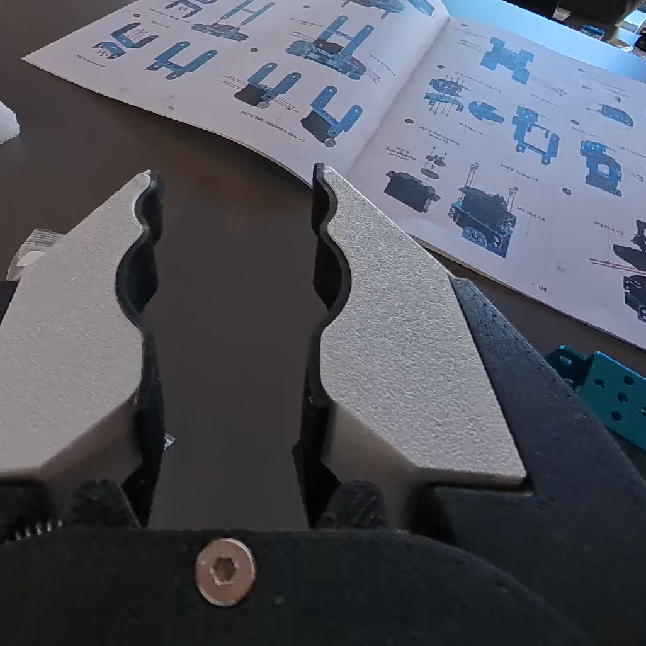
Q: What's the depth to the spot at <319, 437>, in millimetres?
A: 80mm
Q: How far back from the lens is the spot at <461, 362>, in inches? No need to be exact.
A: 3in
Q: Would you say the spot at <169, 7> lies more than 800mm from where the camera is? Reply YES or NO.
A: NO
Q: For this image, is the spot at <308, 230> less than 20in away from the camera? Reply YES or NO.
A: YES
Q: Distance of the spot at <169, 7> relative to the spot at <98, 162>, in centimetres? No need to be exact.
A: 18cm
